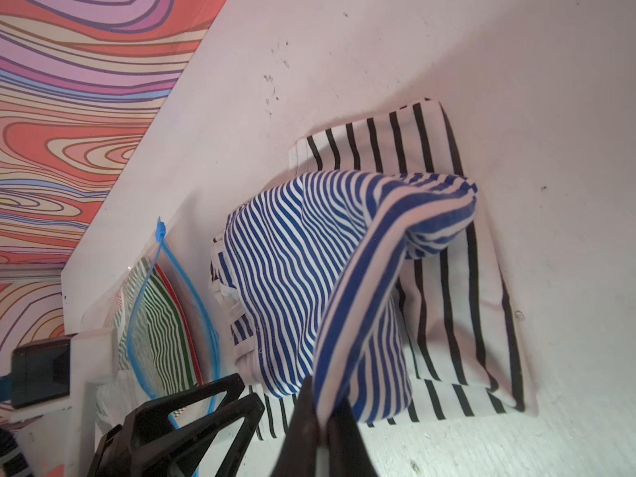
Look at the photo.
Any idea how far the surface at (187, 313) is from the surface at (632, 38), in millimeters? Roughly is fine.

456 millimeters.

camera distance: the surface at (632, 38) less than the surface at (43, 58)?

Yes.

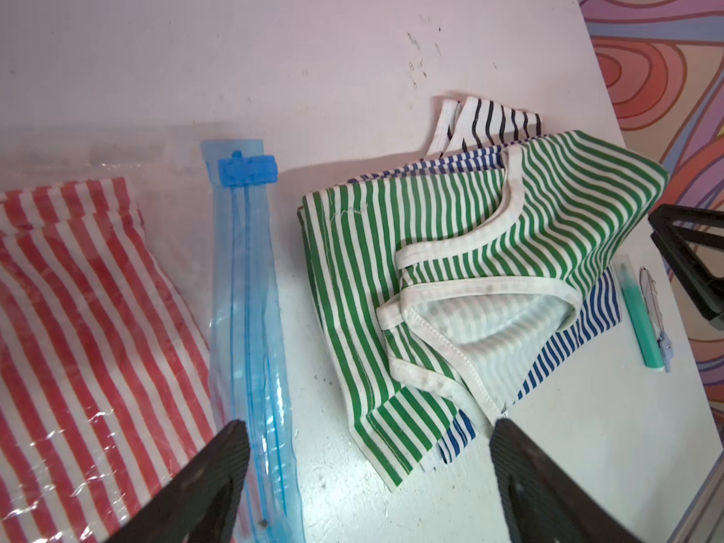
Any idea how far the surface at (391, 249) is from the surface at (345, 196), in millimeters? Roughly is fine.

46 millimeters.

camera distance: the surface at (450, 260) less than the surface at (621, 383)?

Yes.

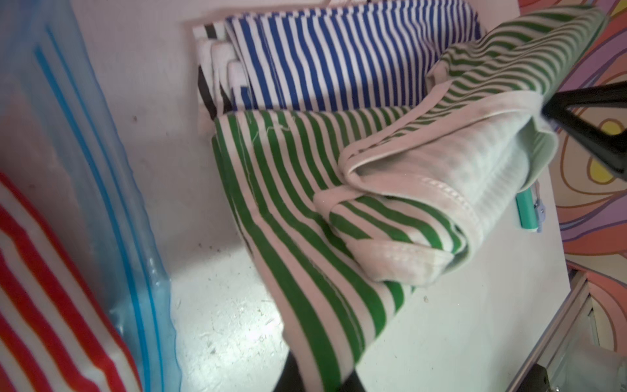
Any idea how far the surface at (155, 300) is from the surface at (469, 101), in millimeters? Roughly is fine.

211 millimeters.

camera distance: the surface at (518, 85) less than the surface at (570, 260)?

Yes.

